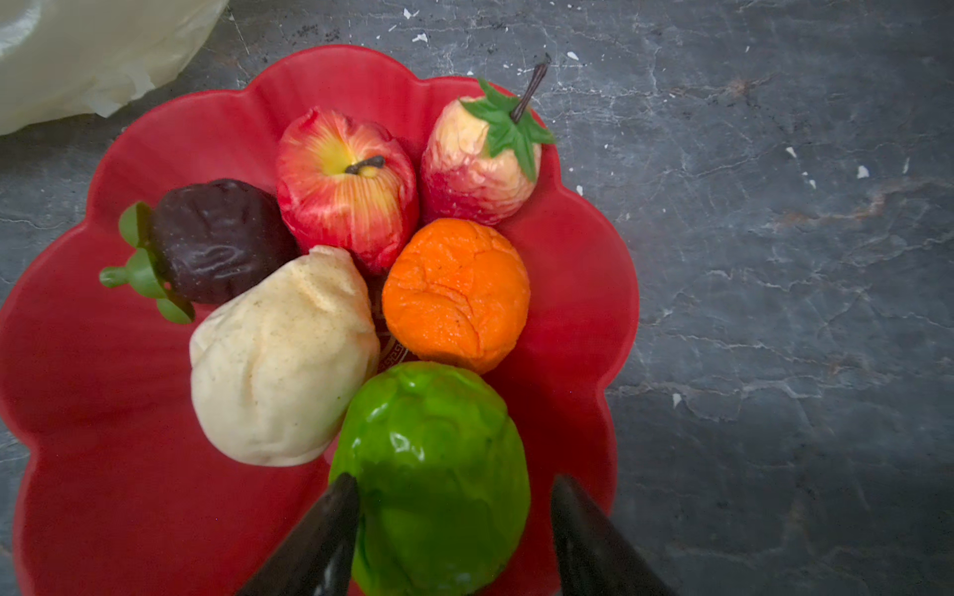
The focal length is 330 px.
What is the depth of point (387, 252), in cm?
14.7
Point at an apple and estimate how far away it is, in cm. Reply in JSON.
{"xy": [346, 193], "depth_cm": 13.0}
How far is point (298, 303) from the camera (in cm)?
12.0
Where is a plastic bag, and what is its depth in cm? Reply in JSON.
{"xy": [84, 52], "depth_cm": 15.3}
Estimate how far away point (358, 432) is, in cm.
9.0
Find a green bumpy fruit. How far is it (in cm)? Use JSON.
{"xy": [429, 443], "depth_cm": 8.3}
